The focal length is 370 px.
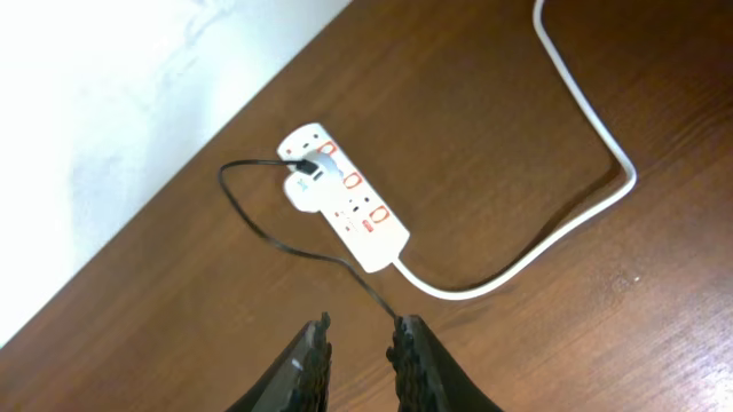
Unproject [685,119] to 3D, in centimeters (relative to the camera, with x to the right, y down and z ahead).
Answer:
(33.0, -8.8, 37.7)

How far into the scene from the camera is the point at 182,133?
0.510 m

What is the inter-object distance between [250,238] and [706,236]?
510 millimetres

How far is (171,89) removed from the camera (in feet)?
1.465

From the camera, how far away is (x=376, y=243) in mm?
427

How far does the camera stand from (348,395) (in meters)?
0.435

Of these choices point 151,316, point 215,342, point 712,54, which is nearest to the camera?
point 712,54

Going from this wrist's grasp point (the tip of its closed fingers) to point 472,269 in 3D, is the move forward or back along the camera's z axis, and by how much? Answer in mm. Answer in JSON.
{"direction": "forward", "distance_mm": 321}

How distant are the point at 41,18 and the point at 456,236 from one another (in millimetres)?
443

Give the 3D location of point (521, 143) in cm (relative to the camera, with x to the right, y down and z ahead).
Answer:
(18.0, -7.0, 42.1)

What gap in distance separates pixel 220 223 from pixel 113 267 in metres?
0.204

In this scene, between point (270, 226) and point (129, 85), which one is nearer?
point (129, 85)

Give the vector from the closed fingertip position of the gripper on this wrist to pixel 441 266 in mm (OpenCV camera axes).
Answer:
(90, 35, 332)

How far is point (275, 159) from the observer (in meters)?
0.515

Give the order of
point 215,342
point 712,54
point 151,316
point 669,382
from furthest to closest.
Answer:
1. point 151,316
2. point 215,342
3. point 712,54
4. point 669,382

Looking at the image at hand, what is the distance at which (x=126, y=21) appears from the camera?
1.177ft

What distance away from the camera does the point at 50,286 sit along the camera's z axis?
579 millimetres

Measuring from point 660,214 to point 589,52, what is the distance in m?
0.192

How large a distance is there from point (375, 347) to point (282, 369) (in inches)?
15.45

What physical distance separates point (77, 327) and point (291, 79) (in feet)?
1.678

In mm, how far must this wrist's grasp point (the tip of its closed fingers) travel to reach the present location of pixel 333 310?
376

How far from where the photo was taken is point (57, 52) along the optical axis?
342mm

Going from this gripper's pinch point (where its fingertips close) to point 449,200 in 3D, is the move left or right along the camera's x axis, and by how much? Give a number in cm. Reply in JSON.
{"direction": "right", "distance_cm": 10.1}

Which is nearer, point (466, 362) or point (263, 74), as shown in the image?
point (466, 362)

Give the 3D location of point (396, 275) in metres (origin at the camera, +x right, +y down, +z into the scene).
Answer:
(0.040, 0.083, 0.440)

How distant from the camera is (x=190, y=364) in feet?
1.661
